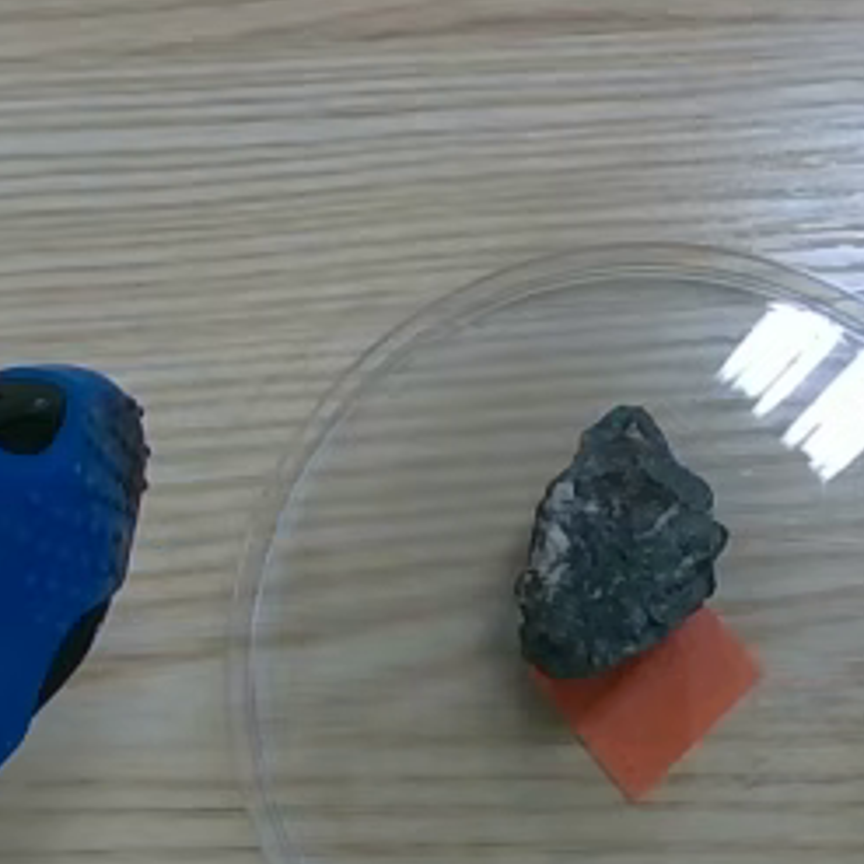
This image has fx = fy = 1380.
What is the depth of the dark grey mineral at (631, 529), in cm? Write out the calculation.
Actual size ~ 2.4 cm
Edges: (523, 619), (695, 476)
Size in the image = sqrt((695 - 523)**2 + (619 - 476)**2) = 224 px
Depth = focal length * actual size / size in the image = 1380 * 2.4 / 224 = 14.8 cm
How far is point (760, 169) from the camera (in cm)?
17.1
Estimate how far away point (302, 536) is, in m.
0.161
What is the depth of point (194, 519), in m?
0.161
